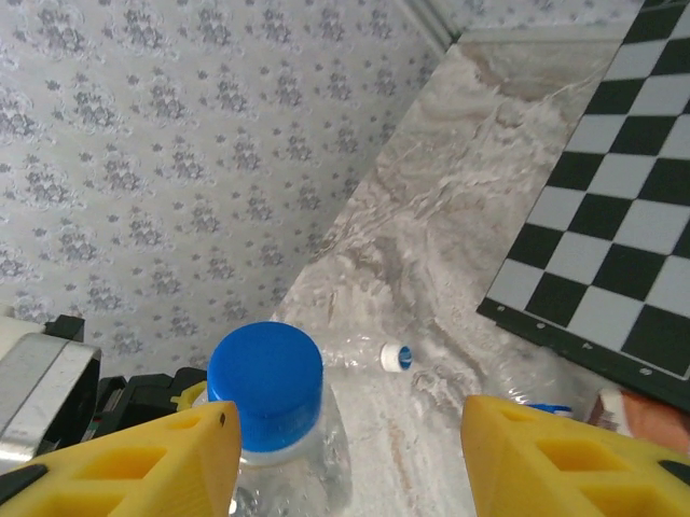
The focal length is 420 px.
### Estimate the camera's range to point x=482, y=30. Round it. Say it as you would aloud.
sixty-four centimetres

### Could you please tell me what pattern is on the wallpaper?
A repeating floral pattern

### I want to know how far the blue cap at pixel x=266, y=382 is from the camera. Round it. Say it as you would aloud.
eleven centimetres

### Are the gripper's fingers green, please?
No, they're yellow.

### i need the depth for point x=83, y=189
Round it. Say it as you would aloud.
fifty-five centimetres

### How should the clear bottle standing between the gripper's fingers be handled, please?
Grip it gently and keep it upright, as thin plastic can crumple if squeezed too hard.

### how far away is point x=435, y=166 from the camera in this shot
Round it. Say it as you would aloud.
fifty-eight centimetres

